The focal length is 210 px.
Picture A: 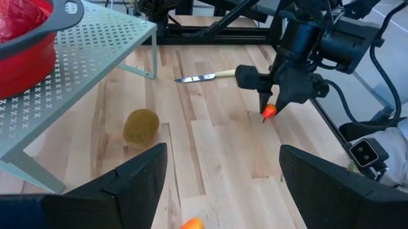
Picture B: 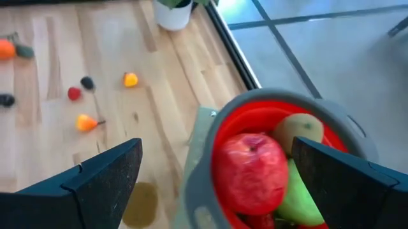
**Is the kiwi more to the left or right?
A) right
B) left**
A

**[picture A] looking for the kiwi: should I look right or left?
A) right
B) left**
B

